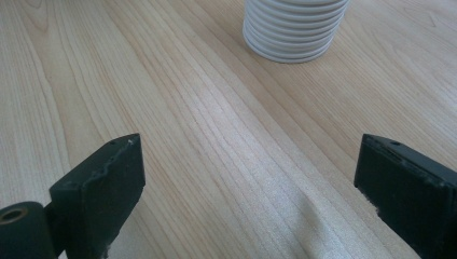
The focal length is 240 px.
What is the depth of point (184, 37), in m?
0.196
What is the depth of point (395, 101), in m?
0.160
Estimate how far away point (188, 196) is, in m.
0.131
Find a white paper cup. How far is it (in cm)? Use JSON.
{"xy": [289, 26], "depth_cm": 15.2}
